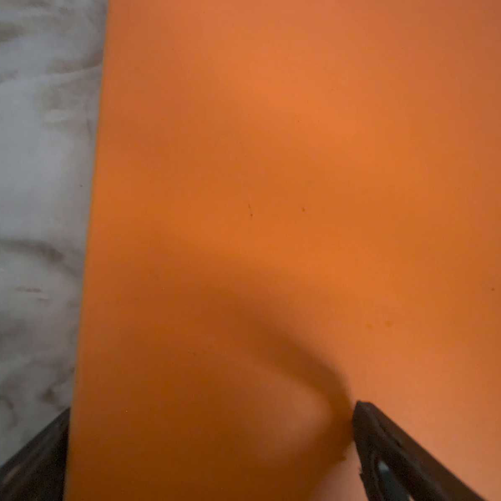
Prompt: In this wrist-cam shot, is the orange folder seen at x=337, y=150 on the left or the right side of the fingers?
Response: For the orange folder seen at x=337, y=150, it's right.

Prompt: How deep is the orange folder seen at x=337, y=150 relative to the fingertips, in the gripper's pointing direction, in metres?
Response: Roughly 0.055 m ahead of the tips.

